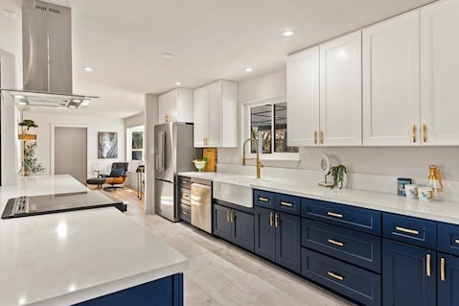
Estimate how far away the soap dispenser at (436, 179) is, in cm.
231.8
